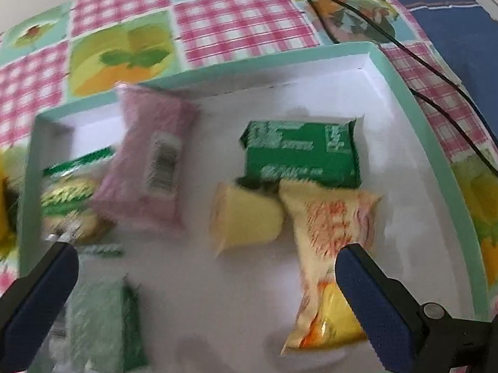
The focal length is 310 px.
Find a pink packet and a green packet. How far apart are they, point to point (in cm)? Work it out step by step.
Pink packet: pixel (138, 193), depth ≈ 17.7 cm
Green packet: pixel (281, 149), depth ≈ 18.4 cm
Gap in the image plane ≈ 8.8 cm
Depth gap = 18.4 − 17.7 = 0.7 cm
Straight-line distance = √(gap in the image plane² + depth gap²) = √(8.8² + 0.7²) = 8.8 cm
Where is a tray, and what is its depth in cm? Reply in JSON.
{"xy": [216, 318], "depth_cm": 16.7}
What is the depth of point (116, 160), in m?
0.182
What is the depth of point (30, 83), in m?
0.289
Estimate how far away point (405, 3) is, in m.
0.277
